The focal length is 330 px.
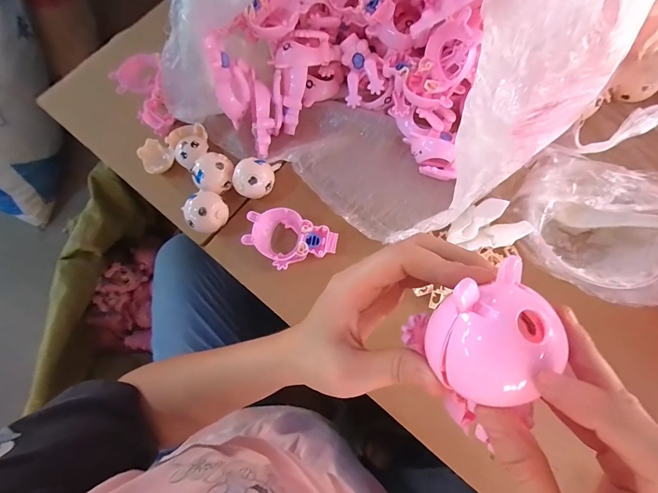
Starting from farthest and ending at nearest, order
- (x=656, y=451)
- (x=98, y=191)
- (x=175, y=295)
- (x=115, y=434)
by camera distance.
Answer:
(x=98, y=191), (x=175, y=295), (x=115, y=434), (x=656, y=451)

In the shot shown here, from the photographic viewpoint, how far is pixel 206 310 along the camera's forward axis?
49.2cm

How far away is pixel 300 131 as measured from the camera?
1.476 ft

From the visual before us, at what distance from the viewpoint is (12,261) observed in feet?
3.29

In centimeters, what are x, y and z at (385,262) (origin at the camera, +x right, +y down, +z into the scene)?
(3.0, 0.9, 17.5)

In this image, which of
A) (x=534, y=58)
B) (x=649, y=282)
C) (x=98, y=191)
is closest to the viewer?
(x=534, y=58)

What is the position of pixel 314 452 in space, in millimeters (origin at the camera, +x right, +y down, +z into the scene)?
(-17, 233, 378)

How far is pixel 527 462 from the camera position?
0.14 m

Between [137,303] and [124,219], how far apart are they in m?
0.20

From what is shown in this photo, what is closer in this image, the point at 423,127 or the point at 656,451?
the point at 656,451

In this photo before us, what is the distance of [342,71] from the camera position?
447 millimetres

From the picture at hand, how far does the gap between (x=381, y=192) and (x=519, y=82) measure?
22.8cm

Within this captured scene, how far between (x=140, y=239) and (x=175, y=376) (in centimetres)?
60.3

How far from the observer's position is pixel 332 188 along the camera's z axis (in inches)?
16.82

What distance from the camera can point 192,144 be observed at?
0.42m

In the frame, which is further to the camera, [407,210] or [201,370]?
[407,210]

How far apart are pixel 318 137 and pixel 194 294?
292mm

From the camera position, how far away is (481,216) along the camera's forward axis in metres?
0.38

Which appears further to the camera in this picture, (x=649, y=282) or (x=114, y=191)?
(x=114, y=191)

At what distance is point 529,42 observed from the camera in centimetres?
20.9

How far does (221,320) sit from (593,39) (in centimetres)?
48.7

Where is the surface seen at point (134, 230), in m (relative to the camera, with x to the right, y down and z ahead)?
(-0.431, -0.036, 0.742)
